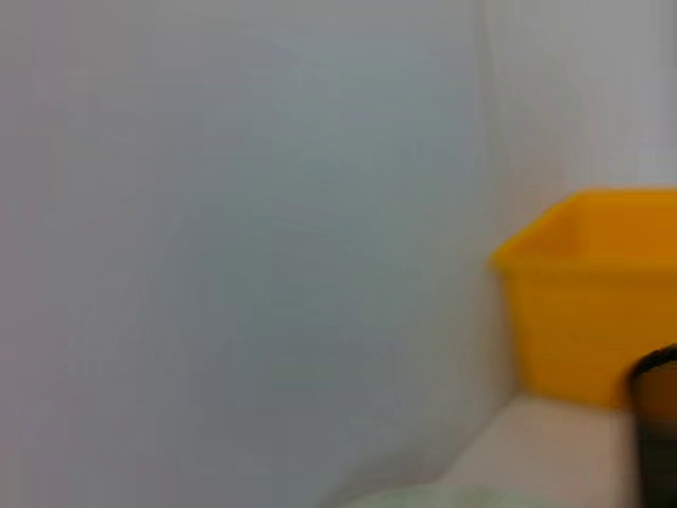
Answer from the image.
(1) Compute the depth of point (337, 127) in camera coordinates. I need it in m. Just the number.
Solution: 0.378
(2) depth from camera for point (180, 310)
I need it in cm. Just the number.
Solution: 31.1
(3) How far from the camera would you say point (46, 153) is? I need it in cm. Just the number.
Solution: 26.3
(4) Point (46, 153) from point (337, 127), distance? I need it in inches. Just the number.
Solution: 6.7
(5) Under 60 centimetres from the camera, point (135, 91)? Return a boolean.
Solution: True
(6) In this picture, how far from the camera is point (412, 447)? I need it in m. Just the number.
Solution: 0.447
